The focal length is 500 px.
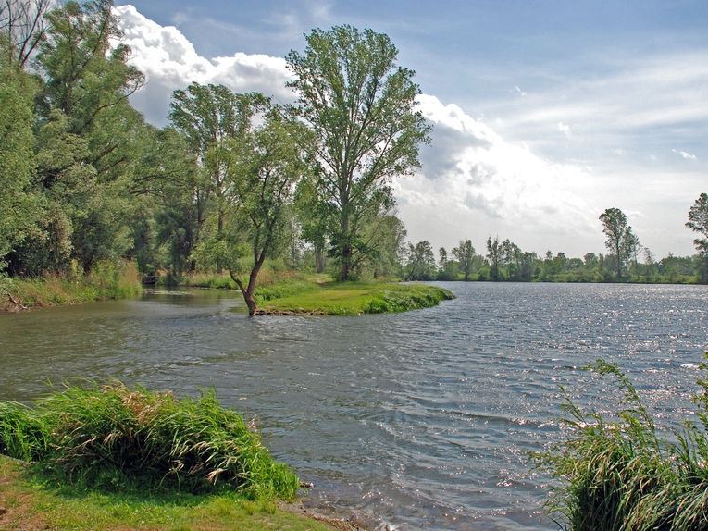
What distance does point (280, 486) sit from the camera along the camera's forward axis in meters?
7.18

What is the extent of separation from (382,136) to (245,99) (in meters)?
19.0

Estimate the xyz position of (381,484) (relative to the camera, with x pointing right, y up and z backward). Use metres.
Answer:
(0.44, -3.46, -7.96)

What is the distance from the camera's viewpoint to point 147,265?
65.6 m

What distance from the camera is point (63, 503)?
232 inches

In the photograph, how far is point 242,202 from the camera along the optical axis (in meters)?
31.8

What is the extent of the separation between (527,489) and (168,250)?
63.4m

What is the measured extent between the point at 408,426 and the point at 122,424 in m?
6.05

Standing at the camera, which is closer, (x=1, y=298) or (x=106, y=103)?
(x=1, y=298)

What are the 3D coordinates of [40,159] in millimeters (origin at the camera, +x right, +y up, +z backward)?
(-18873, 6375, -30263)

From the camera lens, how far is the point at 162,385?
1365cm

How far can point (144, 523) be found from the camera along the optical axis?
5562 mm

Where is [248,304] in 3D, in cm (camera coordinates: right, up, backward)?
(-672, -251, -3208)

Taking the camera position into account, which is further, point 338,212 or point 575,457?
point 338,212

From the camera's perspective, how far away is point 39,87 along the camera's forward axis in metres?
36.1

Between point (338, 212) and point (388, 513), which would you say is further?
point (338, 212)

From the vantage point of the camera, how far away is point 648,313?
135 feet

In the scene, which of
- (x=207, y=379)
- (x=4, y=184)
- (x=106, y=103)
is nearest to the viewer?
(x=207, y=379)

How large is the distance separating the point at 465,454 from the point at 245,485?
14.4 ft

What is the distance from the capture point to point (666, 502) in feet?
15.8

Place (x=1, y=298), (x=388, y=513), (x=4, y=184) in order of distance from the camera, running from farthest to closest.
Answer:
(x=1, y=298)
(x=4, y=184)
(x=388, y=513)

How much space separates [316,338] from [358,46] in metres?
38.2

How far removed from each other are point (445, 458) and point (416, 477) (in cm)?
105
